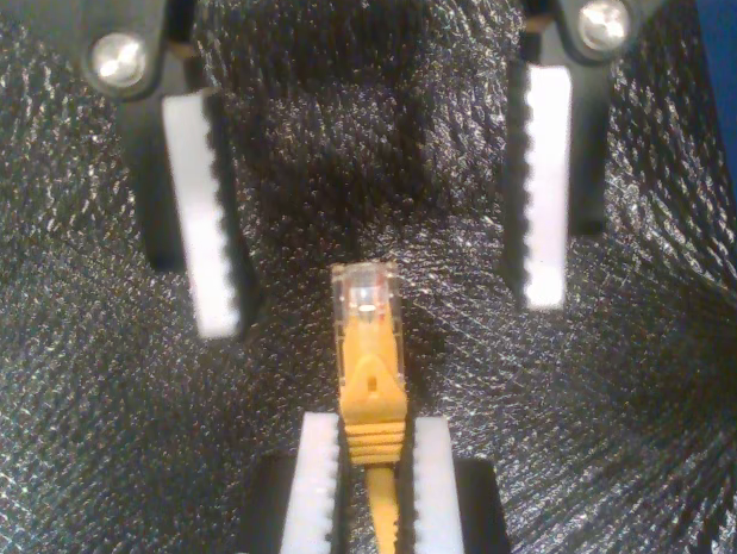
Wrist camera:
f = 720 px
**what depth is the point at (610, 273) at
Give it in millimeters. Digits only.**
409

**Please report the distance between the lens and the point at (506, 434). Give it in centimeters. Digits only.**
40

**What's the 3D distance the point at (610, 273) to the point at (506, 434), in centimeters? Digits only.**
11

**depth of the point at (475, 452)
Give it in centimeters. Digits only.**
40

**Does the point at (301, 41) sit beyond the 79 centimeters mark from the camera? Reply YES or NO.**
NO

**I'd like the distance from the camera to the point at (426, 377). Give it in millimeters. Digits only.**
403

